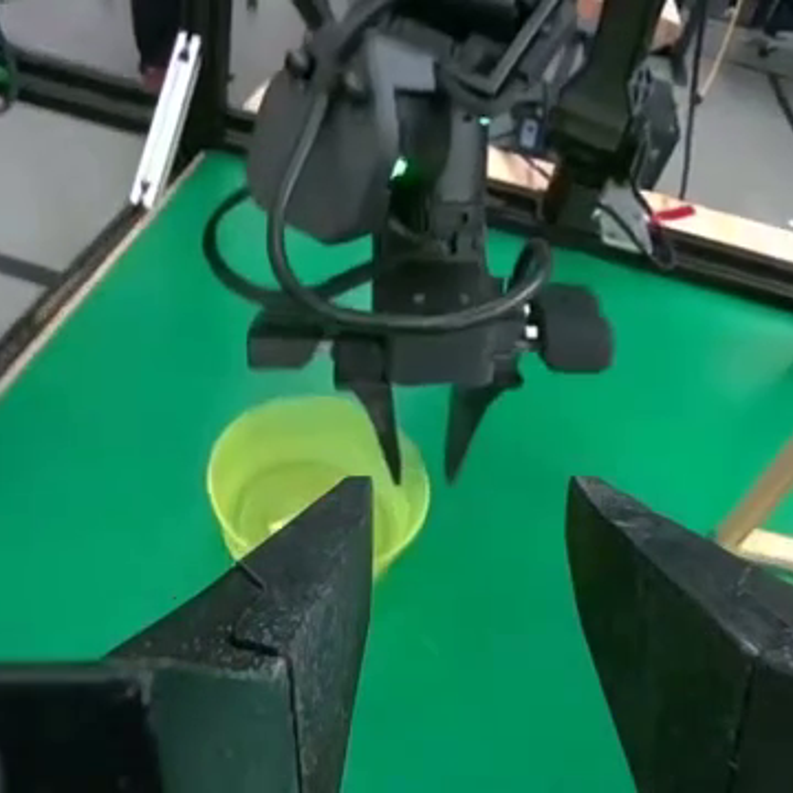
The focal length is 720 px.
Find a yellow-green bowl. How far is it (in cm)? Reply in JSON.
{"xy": [298, 443], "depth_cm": 44.0}
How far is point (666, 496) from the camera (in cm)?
51.5
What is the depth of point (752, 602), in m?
0.069
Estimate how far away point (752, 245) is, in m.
0.811
